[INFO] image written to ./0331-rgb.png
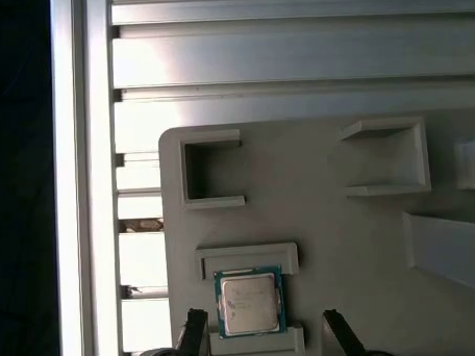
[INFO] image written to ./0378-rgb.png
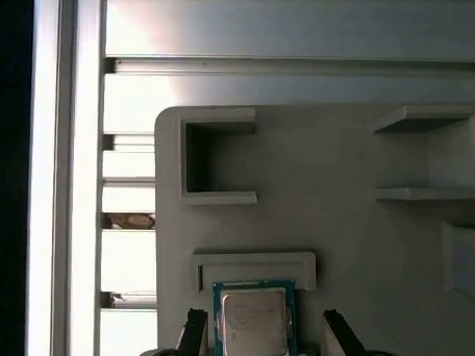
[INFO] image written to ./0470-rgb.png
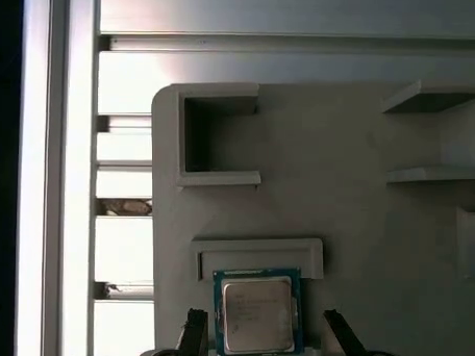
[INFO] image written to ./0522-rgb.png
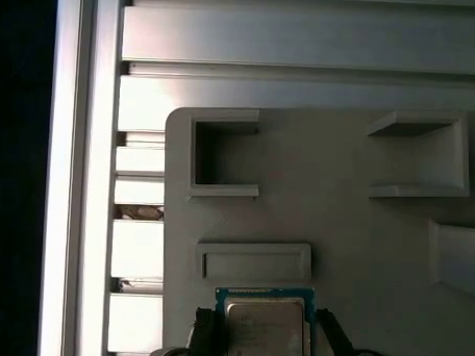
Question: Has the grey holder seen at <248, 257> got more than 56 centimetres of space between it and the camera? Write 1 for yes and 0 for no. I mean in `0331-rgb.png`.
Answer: 0

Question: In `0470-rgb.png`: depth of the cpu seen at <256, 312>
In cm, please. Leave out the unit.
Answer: 17.6

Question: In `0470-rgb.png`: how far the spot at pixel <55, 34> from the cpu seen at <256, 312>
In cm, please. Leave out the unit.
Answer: 16.1

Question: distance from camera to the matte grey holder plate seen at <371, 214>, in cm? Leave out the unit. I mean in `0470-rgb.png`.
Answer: 19.1

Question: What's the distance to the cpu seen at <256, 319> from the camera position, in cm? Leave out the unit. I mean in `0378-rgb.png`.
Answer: 18.8

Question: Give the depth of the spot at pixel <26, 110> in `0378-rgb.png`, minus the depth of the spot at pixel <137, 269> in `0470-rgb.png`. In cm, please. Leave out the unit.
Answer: 84.0

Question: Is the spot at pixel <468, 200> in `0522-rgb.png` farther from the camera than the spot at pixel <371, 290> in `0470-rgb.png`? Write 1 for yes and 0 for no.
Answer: 1

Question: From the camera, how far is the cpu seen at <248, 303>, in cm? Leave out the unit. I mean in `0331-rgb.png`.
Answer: 22.8

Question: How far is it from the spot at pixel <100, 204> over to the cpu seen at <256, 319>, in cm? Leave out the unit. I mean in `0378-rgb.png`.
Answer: 9.6

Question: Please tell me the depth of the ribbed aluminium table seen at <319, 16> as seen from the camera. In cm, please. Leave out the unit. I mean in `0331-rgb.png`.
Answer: 25.3

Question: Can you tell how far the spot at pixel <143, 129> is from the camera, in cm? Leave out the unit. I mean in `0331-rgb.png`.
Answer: 25.0

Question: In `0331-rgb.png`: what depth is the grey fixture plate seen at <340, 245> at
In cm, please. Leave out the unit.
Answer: 24.3

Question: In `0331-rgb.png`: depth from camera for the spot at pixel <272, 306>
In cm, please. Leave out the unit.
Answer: 22.8

